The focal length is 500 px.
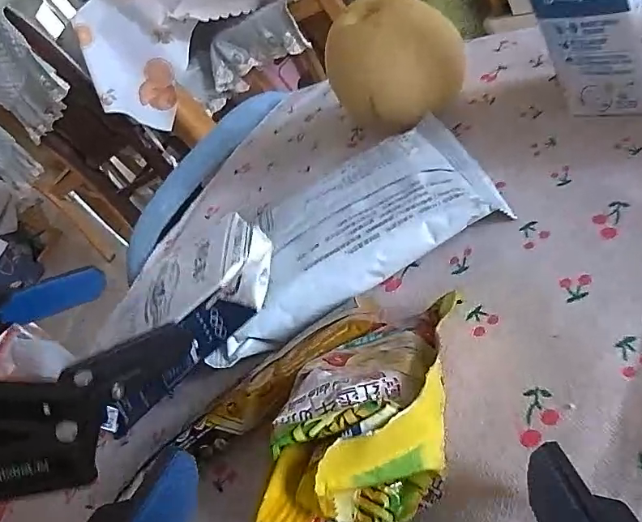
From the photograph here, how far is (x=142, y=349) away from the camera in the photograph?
171 millimetres

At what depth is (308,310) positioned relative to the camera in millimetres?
197

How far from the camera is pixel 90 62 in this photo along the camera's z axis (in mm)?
1127

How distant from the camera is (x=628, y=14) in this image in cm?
15.0

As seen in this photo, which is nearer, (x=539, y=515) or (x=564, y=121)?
(x=539, y=515)

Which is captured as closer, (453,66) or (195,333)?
(195,333)

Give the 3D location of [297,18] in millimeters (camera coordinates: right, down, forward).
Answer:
(-74, -663, 1248)

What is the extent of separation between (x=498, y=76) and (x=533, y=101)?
46mm

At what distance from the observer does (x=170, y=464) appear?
0.100 meters

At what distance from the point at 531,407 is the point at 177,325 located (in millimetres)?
128

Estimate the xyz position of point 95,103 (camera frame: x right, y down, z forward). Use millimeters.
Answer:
(-632, -452, 1250)

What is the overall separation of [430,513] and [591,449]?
0.048m

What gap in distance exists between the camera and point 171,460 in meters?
0.101

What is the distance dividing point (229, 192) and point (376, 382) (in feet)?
0.904

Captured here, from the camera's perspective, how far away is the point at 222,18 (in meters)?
1.214

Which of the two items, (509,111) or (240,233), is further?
(509,111)

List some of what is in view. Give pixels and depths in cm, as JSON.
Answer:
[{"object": "carton", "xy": [194, 270], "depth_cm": 19.8}]

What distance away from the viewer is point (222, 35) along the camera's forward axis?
4.392ft
